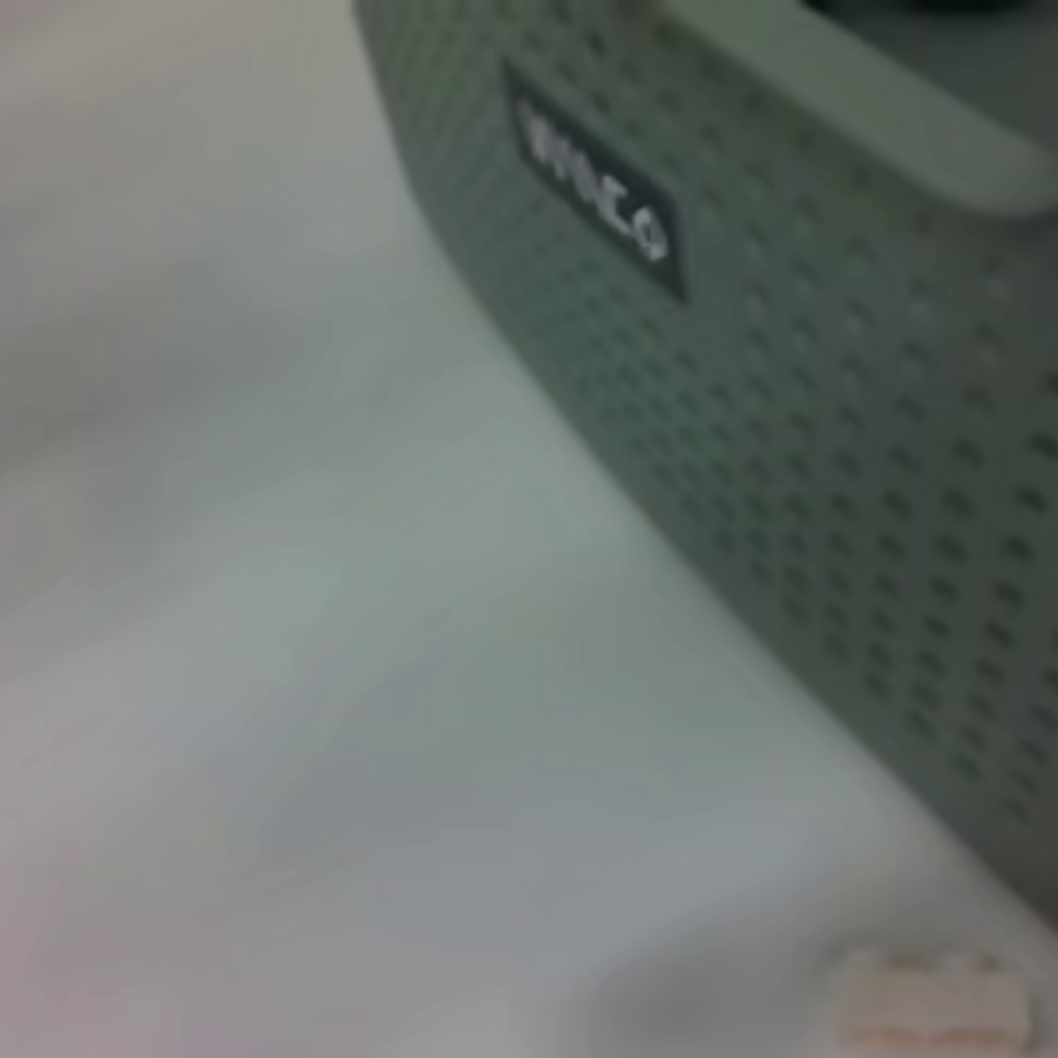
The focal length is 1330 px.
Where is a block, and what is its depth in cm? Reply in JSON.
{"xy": [933, 997], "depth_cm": 22.5}
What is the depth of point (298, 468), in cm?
33.2
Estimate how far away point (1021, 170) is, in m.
0.126
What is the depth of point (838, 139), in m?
0.150
